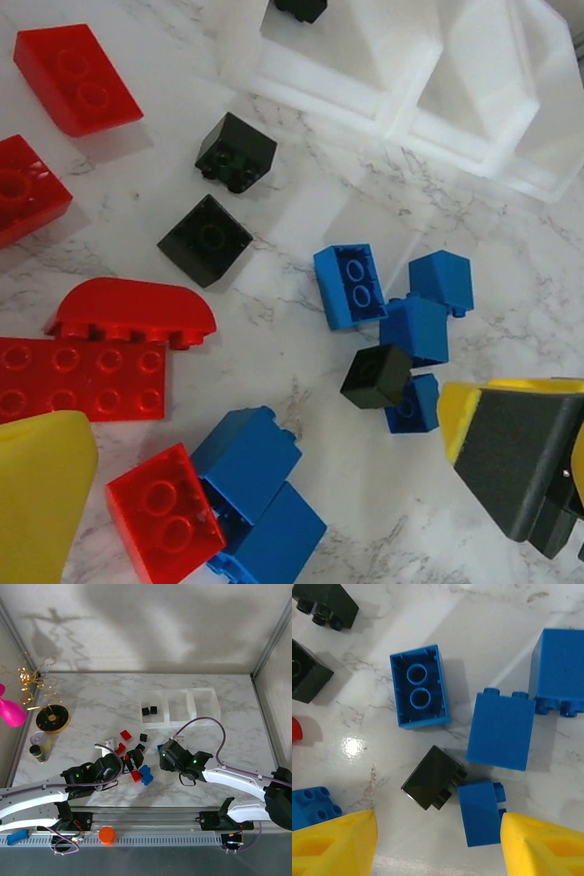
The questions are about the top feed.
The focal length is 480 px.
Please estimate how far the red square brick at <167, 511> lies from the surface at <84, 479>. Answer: ~11.2 centimetres
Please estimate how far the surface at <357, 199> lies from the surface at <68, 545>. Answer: ~28.2 centimetres
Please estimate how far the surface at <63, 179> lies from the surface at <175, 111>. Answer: ~7.6 centimetres
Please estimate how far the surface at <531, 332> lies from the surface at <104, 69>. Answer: ~39.1 centimetres
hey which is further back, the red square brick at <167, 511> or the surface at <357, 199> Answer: That would be the surface at <357, 199>.
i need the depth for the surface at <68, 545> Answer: Roughly 9.1 centimetres from the viewpoint.
